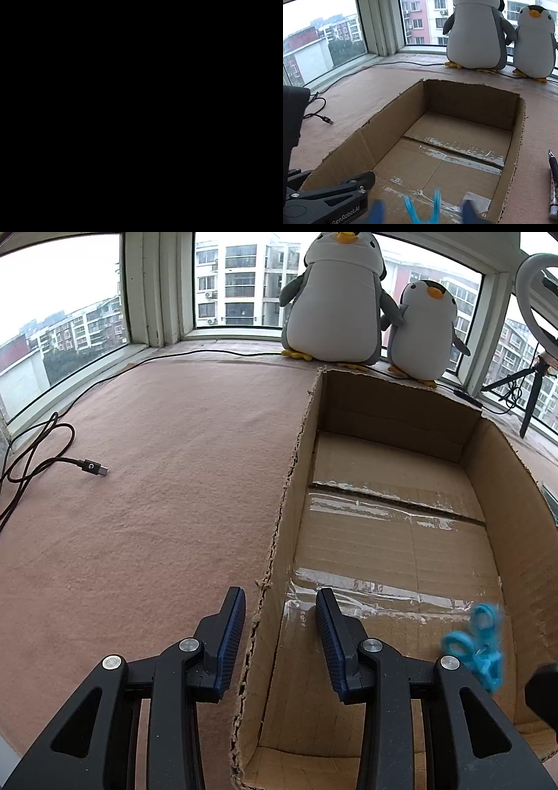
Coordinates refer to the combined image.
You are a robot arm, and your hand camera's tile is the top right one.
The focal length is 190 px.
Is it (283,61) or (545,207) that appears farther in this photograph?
(283,61)

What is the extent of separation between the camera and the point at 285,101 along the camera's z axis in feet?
0.283

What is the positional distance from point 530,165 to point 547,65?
34.6 cm

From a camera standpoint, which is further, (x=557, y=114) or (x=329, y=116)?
(x=329, y=116)

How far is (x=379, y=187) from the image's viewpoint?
0.204 meters

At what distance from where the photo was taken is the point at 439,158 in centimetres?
23.4

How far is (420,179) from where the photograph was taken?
0.209m

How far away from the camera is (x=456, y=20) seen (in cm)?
48.2

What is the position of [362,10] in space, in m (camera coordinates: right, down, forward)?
(-0.224, -0.423, 0.646)

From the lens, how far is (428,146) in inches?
10.10

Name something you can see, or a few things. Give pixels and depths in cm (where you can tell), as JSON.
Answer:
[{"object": "blue clothespin", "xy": [425, 223], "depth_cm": 15.6}, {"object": "cardboard box", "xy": [514, 156]}]

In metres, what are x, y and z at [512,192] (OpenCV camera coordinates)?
(0.108, 0.087, 0.181)

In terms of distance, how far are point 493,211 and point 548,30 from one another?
1.528 ft

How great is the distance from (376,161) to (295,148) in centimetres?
19.6

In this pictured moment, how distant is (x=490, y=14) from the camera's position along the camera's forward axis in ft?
1.377

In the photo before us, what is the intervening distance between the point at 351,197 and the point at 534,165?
0.739ft

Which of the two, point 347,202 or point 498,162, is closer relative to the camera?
point 347,202

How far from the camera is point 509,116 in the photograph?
0.840 ft
